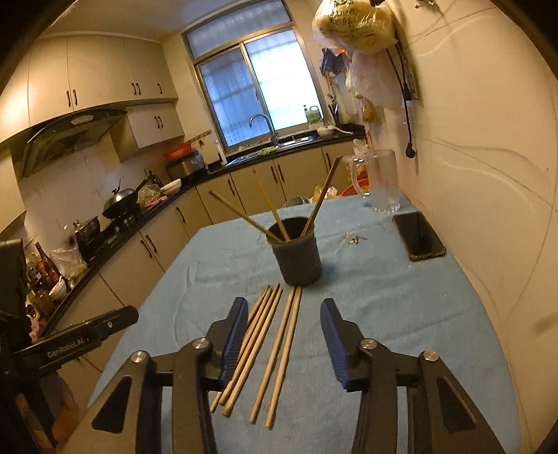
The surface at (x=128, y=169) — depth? 150.6 centimeters
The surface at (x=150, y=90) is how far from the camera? 127.5 centimeters
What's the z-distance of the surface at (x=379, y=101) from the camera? 54.4 centimeters
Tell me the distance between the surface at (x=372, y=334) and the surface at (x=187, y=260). 51.9 centimeters
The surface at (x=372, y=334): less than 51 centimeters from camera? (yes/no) yes
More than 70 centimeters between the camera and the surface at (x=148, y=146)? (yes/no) yes
